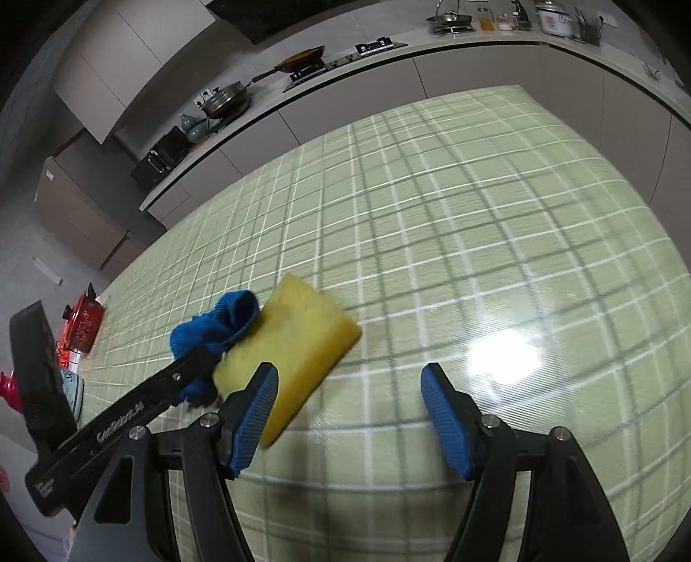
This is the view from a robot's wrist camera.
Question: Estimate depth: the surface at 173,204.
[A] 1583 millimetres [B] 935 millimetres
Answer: [A] 1583 millimetres

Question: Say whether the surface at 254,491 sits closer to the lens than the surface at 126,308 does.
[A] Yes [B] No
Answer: [A] Yes

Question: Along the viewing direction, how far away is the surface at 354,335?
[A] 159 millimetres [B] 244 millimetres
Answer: [A] 159 millimetres

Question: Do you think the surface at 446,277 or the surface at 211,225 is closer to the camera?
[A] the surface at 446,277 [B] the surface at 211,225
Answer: [A] the surface at 446,277

